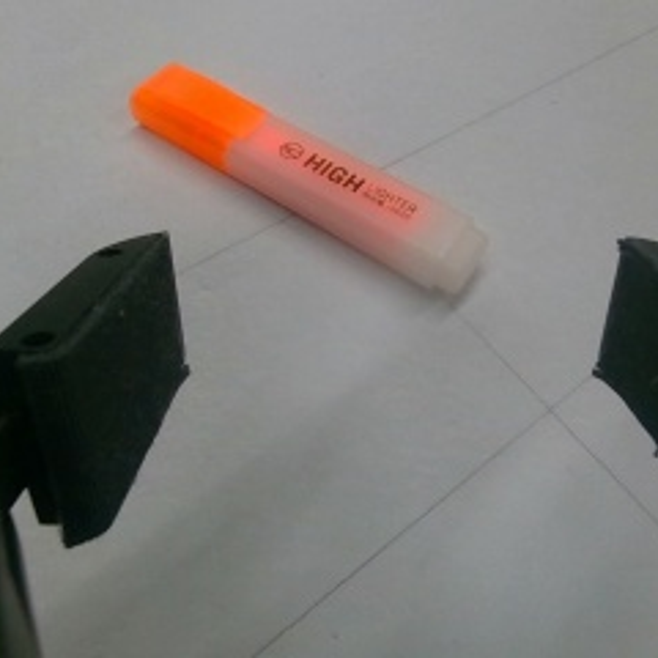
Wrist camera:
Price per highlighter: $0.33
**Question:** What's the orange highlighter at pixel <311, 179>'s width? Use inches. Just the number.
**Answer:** 0.9

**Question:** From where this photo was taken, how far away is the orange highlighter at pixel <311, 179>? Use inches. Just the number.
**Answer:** 6.9

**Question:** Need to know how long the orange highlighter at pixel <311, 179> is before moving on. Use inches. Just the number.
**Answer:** 4.8

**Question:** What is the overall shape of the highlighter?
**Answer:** Long and narrow

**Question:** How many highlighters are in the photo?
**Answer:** One

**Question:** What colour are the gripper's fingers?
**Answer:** Black

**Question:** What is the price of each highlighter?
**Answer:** Each highlighter costs $0.33.

